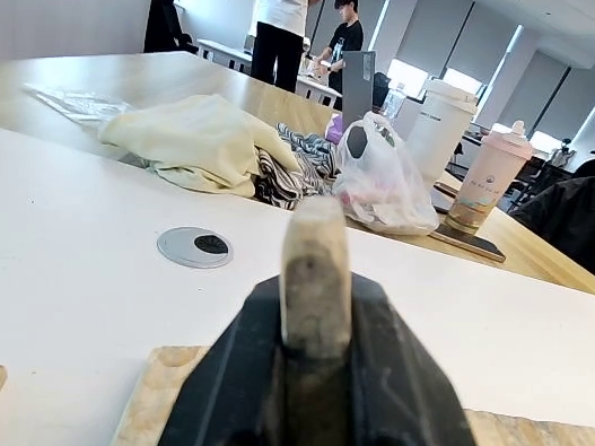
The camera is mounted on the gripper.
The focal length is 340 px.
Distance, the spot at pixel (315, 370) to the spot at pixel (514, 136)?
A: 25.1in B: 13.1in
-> A
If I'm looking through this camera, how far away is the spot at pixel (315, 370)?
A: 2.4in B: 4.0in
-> A
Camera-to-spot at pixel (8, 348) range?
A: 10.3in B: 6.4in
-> B
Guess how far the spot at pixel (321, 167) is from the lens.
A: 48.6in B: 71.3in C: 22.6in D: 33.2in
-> C
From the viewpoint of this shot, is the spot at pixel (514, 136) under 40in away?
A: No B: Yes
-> B
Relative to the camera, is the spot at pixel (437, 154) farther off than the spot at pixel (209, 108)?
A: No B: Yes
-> B
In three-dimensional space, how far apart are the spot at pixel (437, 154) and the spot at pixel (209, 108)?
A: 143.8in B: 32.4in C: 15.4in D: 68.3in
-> C
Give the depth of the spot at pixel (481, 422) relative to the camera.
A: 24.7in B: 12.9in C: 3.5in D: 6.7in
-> D
